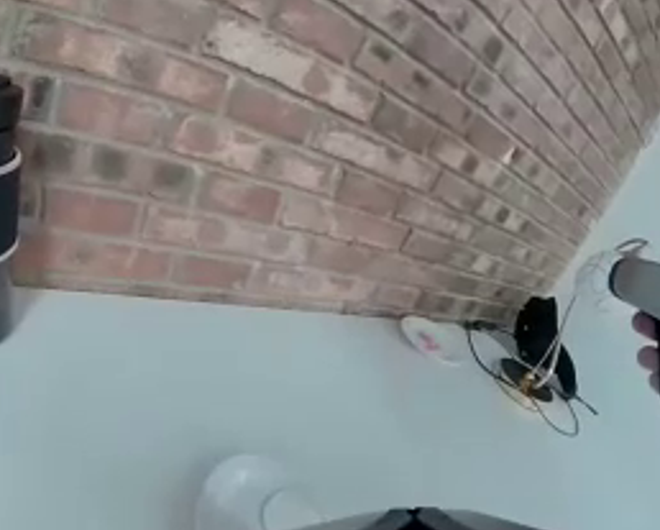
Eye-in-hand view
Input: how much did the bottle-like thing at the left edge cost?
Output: I can't tell its price from a photo.
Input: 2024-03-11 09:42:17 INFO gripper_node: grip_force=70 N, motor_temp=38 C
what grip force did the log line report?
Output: The log line reports a grip force of 70 N.
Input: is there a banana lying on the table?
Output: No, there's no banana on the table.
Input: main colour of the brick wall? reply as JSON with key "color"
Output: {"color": "reddish-brown"}
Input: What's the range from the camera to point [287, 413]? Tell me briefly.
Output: Somewhere near 451 mm.
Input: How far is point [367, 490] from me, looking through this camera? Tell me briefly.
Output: About 386 mm.
